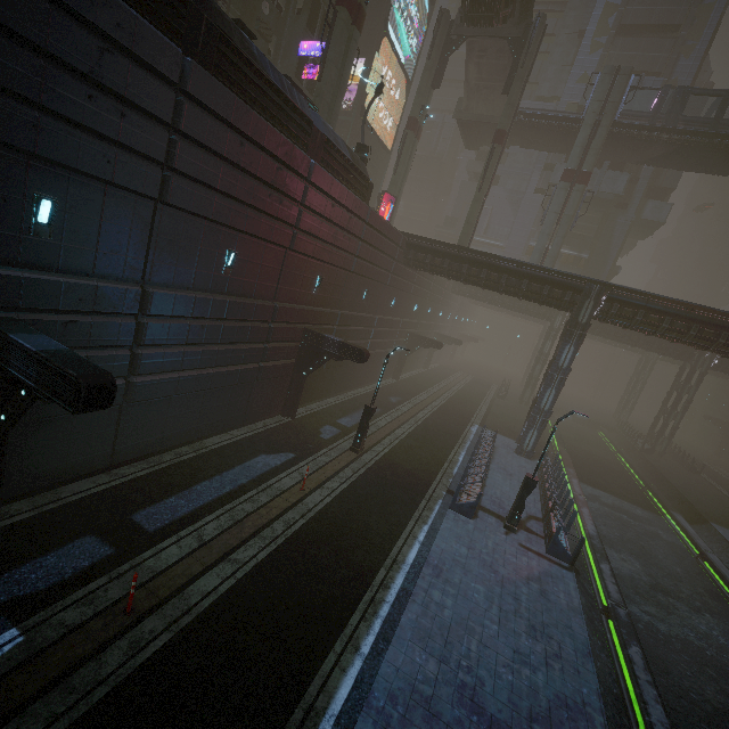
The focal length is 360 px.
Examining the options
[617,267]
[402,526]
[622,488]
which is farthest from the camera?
[617,267]

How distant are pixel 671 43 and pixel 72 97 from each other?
186ft

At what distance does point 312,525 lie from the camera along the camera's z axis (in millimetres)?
11883

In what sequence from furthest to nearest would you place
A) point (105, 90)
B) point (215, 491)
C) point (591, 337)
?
point (591, 337), point (215, 491), point (105, 90)

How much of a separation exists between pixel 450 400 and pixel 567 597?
22.7 metres

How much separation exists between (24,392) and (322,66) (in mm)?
21218

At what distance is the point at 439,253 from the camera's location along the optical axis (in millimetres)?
25562

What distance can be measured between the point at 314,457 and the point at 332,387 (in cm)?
879

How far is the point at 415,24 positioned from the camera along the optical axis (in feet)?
118

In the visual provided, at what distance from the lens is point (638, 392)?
5097cm

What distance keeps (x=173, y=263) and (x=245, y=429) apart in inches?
327

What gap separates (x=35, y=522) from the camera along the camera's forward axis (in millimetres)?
8969

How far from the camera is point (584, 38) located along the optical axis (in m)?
41.9

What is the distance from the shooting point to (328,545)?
11.3 metres

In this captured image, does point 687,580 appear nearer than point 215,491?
No

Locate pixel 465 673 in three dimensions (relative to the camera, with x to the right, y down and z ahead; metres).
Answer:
(2.36, 7.25, 8.55)

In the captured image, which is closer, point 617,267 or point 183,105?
point 183,105

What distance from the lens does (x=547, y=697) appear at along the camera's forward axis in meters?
8.59

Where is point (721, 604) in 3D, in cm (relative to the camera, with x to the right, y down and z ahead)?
(1644, 1104, 1678)

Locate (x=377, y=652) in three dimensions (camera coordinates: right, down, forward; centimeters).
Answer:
(30, 664, 841)

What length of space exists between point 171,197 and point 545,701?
620 inches

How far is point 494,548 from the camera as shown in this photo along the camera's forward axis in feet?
45.0
